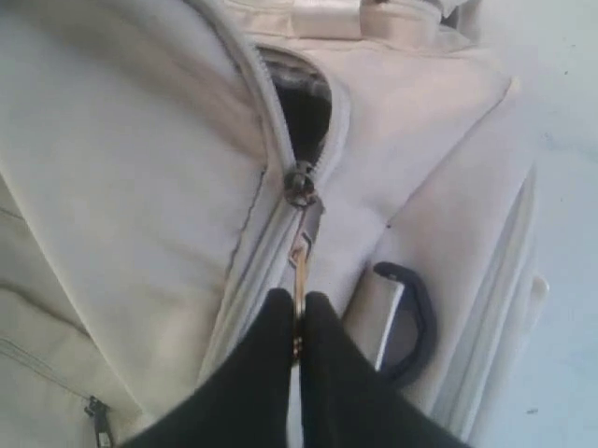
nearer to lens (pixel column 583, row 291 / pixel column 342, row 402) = pixel column 342, row 402
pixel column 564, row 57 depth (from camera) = 13.2 inches
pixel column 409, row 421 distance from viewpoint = 2.6 inches
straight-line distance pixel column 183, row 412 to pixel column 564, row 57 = 14.4 inches
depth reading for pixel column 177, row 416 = 2.6 inches
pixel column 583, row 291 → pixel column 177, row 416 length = 13.0 inches
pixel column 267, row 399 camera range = 2.8 inches
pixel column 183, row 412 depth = 2.6 inches
